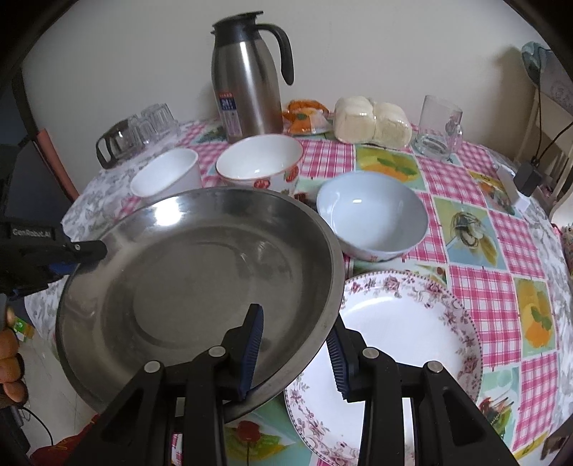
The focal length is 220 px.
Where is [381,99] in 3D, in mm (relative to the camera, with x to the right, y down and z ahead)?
(229, -385, 419)

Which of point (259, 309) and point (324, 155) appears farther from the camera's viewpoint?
point (324, 155)

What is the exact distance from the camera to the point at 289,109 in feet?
1.340

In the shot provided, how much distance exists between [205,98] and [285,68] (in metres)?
0.356

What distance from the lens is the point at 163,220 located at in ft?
0.676

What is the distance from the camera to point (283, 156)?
29.3 cm

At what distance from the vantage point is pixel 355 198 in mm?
239

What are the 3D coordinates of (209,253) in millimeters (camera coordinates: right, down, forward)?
(-74, 0, 192)

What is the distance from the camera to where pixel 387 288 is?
18.9 centimetres

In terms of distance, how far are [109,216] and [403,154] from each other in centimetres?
58.2

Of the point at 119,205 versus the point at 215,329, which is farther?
the point at 119,205

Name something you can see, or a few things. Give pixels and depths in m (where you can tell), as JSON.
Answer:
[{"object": "floral plate", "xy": [404, 329], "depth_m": 0.174}, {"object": "charger", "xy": [528, 177]}, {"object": "glass mug", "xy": [438, 125]}, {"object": "white square bowl", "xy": [166, 172], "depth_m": 0.310}, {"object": "snack packet", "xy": [304, 118], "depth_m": 0.363}, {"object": "steel thermos jug", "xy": [247, 72], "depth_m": 0.279}]

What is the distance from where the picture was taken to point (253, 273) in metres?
0.177

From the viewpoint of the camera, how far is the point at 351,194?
0.236 meters

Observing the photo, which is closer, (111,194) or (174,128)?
(111,194)

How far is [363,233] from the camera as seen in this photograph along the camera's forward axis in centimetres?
23.2

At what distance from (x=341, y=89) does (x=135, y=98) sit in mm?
672
